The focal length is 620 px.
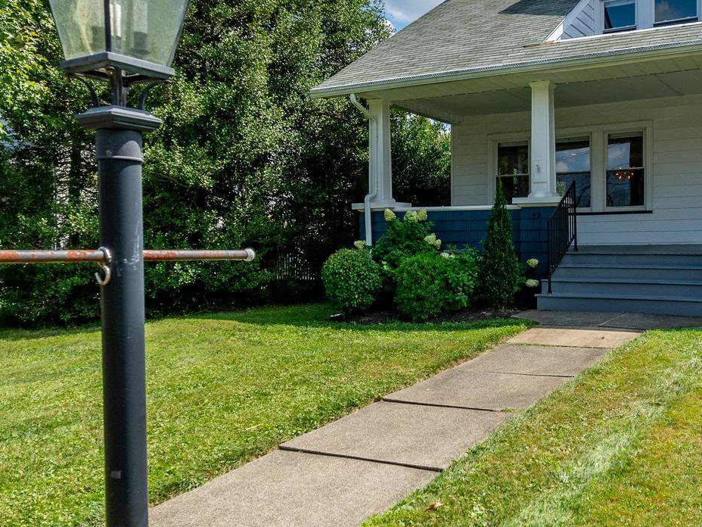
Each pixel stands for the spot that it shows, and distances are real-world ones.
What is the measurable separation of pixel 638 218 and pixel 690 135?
1.69m

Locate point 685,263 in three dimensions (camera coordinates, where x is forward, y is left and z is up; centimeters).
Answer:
(789, -468, -3)

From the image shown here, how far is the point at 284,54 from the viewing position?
13467 millimetres

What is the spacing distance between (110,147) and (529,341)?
5.37m

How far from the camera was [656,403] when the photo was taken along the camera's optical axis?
13.3 feet

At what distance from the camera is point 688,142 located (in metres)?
9.39

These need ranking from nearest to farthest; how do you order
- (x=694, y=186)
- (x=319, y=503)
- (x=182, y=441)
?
(x=319, y=503), (x=182, y=441), (x=694, y=186)

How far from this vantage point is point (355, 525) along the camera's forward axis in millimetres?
3170

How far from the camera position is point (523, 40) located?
29.5ft

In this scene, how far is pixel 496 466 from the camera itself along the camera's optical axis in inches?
138

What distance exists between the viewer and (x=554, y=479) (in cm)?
323

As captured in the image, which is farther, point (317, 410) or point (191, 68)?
point (191, 68)

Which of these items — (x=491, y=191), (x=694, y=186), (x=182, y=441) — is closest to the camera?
(x=182, y=441)

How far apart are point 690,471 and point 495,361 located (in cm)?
271

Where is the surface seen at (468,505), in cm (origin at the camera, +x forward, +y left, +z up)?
(313, -61, -116)

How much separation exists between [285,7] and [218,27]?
1.68 metres

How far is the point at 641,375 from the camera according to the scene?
466cm

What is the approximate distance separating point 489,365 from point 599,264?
3.81 m

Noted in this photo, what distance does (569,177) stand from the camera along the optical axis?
1093cm

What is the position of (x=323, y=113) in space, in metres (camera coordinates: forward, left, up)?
(13.95, 0.49, 3.35)

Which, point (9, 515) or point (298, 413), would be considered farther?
point (298, 413)

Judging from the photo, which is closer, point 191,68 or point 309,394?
point 309,394

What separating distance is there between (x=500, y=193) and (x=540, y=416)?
15.9 ft
